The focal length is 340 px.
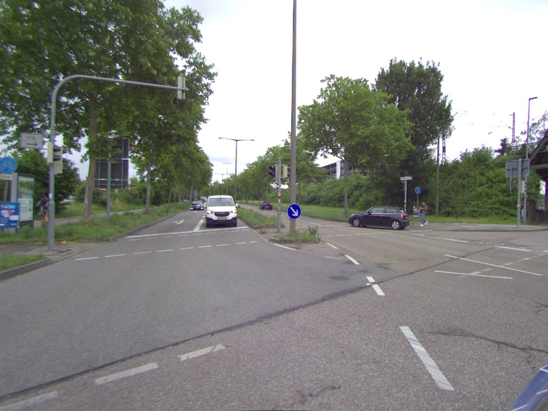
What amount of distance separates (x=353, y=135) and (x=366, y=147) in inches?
58.8

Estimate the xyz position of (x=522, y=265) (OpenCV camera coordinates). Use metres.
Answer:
(6.31, 1.47, 8.58)

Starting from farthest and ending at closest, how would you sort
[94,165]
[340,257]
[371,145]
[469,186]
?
[469,186] → [371,145] → [94,165] → [340,257]

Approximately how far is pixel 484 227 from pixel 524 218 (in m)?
9.15

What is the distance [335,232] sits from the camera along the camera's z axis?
17215 millimetres

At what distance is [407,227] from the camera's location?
2317 cm

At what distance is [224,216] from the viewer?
62.3 feet

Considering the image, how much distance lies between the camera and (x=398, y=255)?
10.0 metres

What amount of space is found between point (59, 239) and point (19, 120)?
301 inches

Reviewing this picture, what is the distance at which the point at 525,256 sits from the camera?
1015 cm

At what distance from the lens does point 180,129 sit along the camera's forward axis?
2881 centimetres

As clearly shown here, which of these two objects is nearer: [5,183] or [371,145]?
[5,183]

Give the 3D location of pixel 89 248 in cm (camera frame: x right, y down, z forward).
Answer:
(-594, 134, 1106)

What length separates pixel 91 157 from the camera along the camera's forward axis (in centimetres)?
1650

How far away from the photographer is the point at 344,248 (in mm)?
11159

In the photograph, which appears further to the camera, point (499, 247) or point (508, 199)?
point (508, 199)

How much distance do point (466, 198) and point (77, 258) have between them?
108ft

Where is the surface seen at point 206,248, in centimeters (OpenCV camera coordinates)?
(-215, 131, 1091)

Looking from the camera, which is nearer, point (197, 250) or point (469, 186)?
point (197, 250)

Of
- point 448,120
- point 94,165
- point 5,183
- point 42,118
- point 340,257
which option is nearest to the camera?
point 340,257

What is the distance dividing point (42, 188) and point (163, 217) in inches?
354

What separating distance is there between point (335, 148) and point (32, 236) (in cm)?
2599

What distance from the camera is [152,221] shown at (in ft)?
75.6
